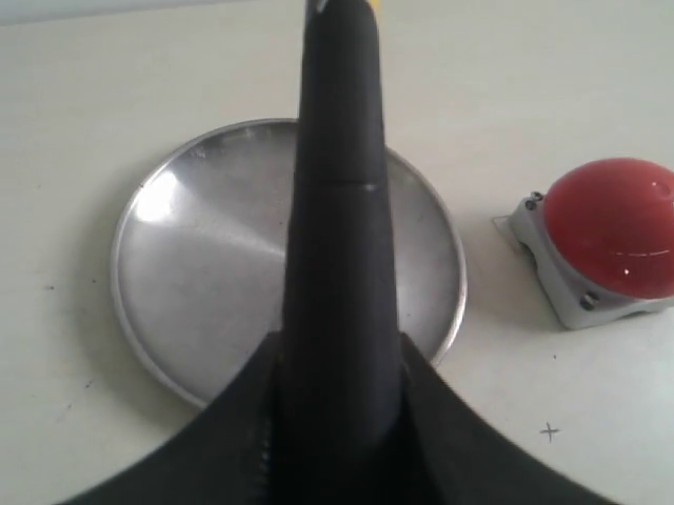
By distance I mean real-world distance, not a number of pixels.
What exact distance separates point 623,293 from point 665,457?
9.0 centimetres

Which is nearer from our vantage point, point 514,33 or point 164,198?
point 164,198

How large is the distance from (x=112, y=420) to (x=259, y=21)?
0.323 meters

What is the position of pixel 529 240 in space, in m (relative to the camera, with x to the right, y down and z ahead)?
(0.123, 0.007, 0.330)

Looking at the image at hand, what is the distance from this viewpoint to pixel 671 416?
293 millimetres

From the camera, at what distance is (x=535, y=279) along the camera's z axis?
33.0 cm

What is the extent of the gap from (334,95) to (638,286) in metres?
0.246

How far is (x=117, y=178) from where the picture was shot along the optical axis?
33.3 cm

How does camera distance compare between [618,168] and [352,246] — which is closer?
[352,246]

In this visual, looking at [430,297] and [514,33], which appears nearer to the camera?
[430,297]

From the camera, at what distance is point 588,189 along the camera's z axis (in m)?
0.293

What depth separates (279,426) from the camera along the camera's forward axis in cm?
7.8

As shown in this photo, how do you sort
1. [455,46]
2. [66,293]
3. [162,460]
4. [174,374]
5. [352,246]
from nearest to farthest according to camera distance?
[162,460] < [352,246] < [174,374] < [66,293] < [455,46]

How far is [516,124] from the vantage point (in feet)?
1.327

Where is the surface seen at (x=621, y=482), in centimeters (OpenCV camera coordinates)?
(14.8, 13.1, 27.0)

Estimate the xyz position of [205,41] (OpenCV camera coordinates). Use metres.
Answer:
(-0.103, -0.149, 0.413)

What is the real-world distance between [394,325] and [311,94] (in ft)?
0.170

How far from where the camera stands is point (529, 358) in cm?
30.1

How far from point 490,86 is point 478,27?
0.076 metres

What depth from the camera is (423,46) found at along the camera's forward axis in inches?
17.42

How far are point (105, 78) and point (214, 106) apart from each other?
81mm

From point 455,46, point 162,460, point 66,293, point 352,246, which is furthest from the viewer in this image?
point 455,46

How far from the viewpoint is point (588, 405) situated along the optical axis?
0.952ft
